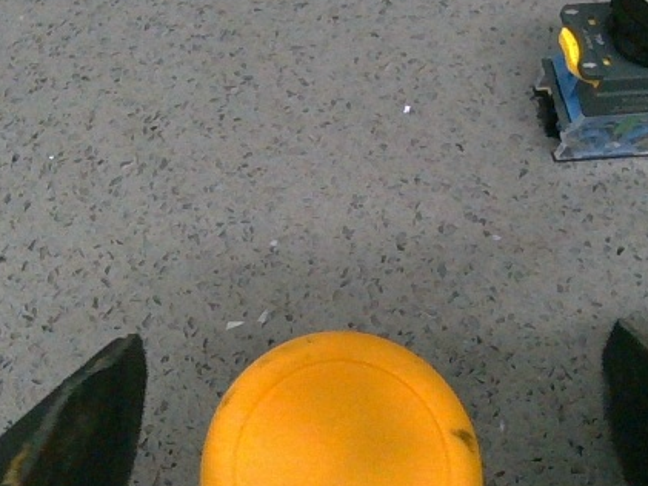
Q: What's the z-distance of the spot at [51, 477] from the camera? Report lengths in m. A rough figure will do.
A: ~0.07 m
Q: how far away is the spot at [160, 217] from the camera in this shot
Report lengths in m. A rough figure will do.
A: ~0.18 m
Q: Need to know if the spot at [645, 19] is further from the camera than the spot at [277, 20]. (yes/no)
A: no
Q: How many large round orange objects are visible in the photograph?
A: One
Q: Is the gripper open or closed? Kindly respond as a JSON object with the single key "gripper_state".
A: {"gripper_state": "open"}
Q: Say the depth of the yellow button at [342, 462]. Report lengths in m. A rough figure will do.
A: ~0.08 m
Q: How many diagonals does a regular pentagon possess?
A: A regular pentagon possesses five diagonals.
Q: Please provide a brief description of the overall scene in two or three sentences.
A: A round orange object with a smooth top lies at the bottom of the view, on a grey speckled surface. Dark gripper fingers are partly visible at the left and right edges. In the upper right corner there is part of a small device with a dark top, a black knob-like part and a clear and blue base.
